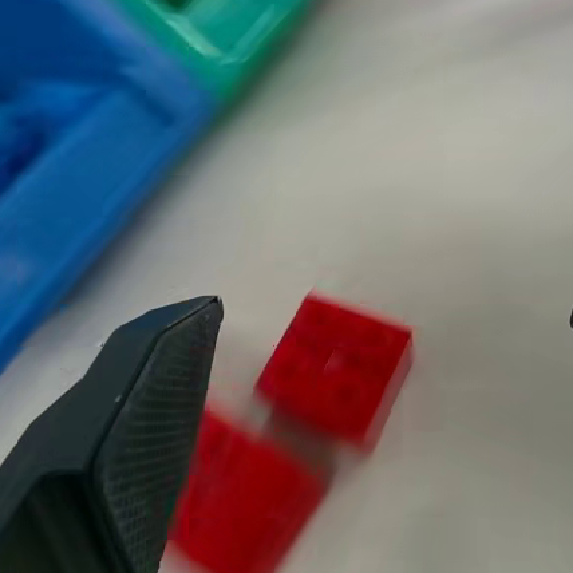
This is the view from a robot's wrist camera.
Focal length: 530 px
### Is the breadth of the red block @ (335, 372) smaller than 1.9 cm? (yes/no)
no

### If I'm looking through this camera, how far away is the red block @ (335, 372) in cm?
14.5 cm

